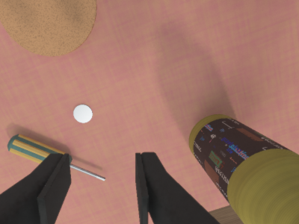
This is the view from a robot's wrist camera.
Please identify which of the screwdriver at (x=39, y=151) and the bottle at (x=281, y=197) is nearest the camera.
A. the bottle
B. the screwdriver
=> A
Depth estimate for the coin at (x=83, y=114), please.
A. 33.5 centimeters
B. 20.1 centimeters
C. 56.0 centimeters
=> B
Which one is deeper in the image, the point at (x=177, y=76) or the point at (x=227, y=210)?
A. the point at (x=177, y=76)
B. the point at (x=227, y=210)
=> B
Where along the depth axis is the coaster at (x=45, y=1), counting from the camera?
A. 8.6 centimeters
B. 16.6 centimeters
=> B
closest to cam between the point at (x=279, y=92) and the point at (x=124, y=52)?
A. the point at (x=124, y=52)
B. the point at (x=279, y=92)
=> A
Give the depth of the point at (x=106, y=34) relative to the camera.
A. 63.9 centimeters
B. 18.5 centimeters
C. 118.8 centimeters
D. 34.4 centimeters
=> B
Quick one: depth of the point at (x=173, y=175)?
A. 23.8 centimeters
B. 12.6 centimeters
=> A
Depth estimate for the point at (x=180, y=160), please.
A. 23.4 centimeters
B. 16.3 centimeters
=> A
